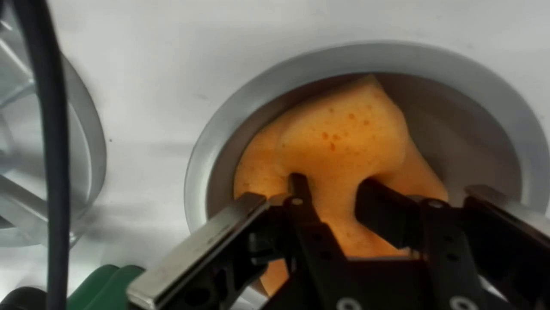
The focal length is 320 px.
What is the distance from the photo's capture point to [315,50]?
4.68 inches

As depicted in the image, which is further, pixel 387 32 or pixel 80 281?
pixel 80 281

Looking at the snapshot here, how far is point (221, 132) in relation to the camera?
0.138 meters

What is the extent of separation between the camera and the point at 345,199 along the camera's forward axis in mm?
140

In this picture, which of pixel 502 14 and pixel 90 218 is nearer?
pixel 502 14

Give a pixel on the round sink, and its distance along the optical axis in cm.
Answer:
[386, 58], 11.6 cm

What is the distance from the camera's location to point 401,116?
0.126 meters

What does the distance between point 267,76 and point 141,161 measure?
2.95 inches

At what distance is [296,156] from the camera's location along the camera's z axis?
0.437 ft

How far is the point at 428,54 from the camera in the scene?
0.376ft

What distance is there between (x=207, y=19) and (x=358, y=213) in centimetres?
10.2

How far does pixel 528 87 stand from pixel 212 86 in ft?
0.402

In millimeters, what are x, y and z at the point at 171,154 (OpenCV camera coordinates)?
(-48, 0, 148)

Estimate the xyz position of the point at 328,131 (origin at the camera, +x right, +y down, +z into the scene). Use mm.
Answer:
(22, -9, 126)

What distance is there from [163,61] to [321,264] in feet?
0.319

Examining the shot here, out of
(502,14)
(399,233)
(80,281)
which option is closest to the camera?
(502,14)

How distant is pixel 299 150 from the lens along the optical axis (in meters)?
0.132

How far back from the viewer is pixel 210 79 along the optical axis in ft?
0.422
